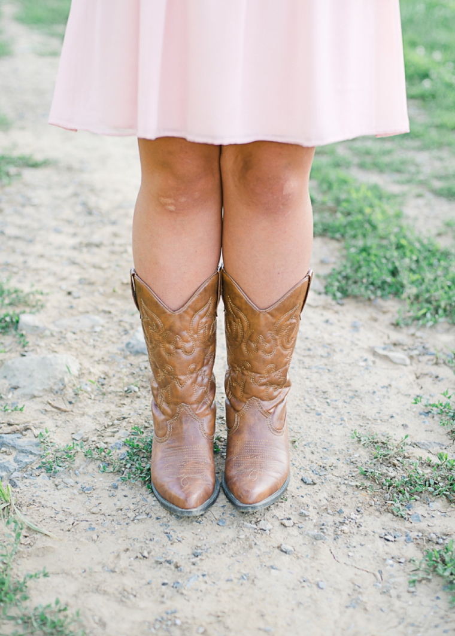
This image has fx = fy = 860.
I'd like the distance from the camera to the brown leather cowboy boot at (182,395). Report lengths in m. Roughly 1.259 meters from the viewpoint.
